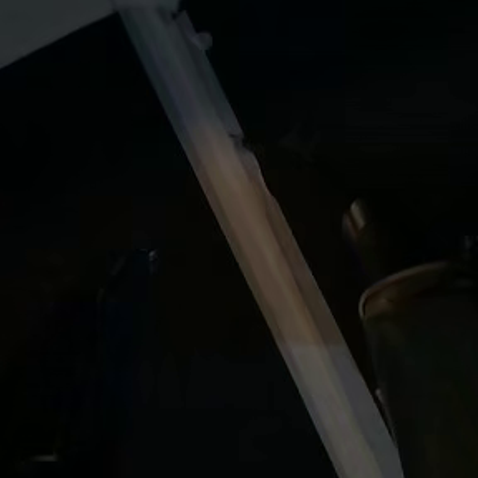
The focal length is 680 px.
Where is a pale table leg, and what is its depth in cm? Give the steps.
Location: (256, 251)
Edges: (252, 294), (308, 268)
Size in pixels = sqrt((308 - 252)**2 + (294 - 268)**2) = 62 px
True size ~ 5.8 cm
Distance from the camera = focal length * true size / size in pixels = 680 * 5.8 / 62 = 63.6 cm
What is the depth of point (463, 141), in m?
0.631
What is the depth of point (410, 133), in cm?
63.3
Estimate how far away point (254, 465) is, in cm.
64.0
